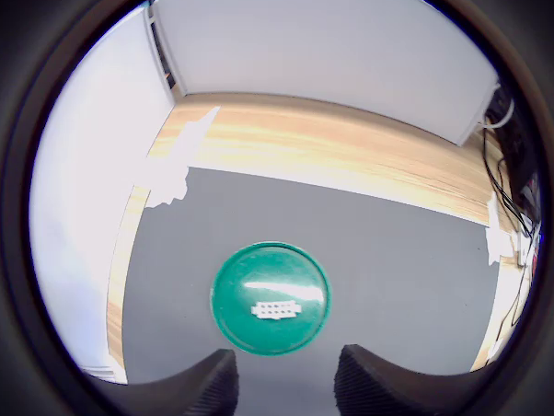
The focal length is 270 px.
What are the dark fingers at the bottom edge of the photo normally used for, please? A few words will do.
Gripping and picking up objects
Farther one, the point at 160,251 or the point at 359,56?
the point at 160,251
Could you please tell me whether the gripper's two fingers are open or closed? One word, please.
Open
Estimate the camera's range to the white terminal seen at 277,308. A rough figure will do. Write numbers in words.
seventeen centimetres
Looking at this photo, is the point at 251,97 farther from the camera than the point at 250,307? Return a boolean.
true
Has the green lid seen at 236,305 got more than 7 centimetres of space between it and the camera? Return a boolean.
true
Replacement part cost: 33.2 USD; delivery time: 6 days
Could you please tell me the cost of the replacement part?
The replacement part costs 33.2 USD.
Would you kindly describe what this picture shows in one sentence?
A wrist-camera view shows a gripper above a grey mat on a wooden surface, with a small white part with holes resting on a round green dish, white panels around the back and left, and cables on the right.
